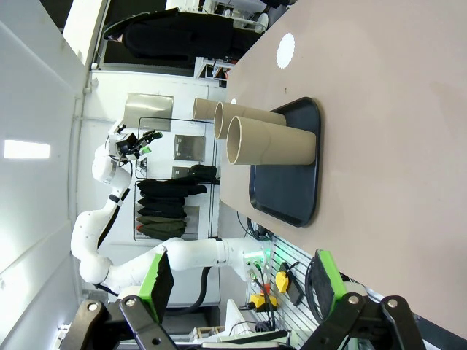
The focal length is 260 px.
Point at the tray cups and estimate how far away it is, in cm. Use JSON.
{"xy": [271, 143], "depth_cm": 44.3}
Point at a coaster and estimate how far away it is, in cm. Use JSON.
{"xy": [287, 49], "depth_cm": 59.9}
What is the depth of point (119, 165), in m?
0.995
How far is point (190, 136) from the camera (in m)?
4.203
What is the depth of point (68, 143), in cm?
341.8
